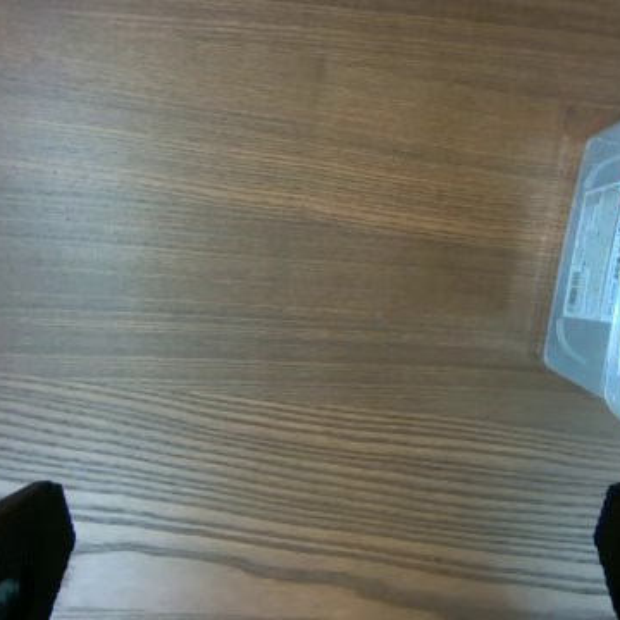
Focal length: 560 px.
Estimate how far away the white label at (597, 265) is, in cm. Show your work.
True size ~ 8.2 cm
Endpoints: (587, 319), (613, 183)
Size in the image = sqrt((613 - 587)**2 + (319 - 183)**2) = 138 px
Depth = focal length * true size / size in the image = 560 * 8.2 / 138 = 33.3 cm
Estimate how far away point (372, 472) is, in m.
0.381
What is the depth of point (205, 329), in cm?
35.9
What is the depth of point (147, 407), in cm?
35.9
